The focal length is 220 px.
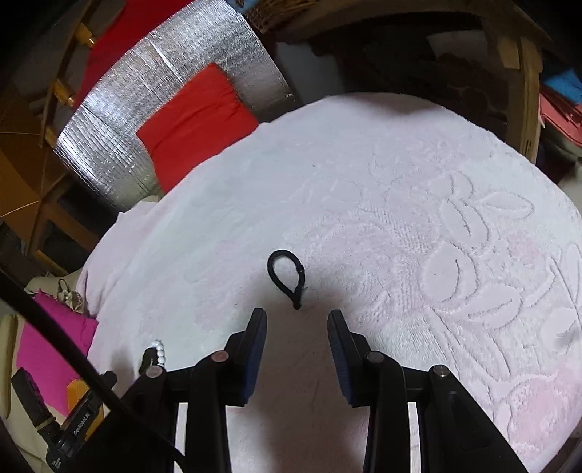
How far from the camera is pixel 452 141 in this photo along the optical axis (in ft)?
0.719

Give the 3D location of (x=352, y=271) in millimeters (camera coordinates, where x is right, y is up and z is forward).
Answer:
(51, -14, 192)

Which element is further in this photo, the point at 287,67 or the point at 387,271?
the point at 287,67

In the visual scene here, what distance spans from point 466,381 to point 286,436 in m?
0.141

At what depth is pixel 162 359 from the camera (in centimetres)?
23.5

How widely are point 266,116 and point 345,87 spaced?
0.379 meters

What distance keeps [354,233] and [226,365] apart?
175mm

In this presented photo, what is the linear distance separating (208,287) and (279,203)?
5.55 inches

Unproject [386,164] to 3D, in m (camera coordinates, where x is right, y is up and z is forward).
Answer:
(0.114, 0.114, 0.245)

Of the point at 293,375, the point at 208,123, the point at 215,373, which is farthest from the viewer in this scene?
the point at 208,123

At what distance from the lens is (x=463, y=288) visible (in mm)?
137

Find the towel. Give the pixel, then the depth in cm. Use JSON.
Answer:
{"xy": [400, 218], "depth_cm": 19.8}

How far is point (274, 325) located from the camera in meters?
0.197

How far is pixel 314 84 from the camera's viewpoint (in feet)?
2.377

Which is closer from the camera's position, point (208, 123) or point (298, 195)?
point (298, 195)

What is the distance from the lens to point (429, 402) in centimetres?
5.7

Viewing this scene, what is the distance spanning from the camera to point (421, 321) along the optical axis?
0.142 meters

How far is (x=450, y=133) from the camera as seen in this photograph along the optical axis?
0.748 feet
